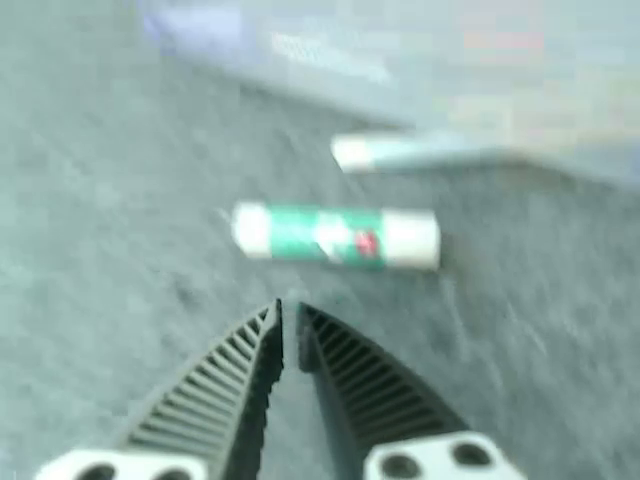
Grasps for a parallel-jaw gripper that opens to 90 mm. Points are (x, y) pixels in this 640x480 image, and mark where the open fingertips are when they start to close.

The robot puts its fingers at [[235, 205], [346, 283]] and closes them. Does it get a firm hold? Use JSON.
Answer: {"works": false, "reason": "slips"}

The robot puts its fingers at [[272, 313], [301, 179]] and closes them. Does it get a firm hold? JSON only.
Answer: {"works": true}

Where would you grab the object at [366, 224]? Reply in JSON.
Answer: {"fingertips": [[331, 294], [339, 201]]}

